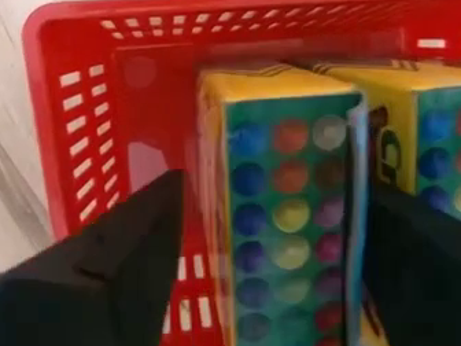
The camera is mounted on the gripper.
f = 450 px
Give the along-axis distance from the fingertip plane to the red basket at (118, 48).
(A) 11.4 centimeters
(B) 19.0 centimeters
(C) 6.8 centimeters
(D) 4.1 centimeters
(C) 6.8 centimeters
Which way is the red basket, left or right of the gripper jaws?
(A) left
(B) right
(A) left
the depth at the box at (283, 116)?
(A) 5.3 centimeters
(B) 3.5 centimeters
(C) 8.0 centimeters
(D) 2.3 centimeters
(C) 8.0 centimeters
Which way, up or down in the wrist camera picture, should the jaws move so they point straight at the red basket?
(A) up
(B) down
(A) up
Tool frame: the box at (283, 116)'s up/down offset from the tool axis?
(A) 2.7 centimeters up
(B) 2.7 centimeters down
(A) 2.7 centimeters up
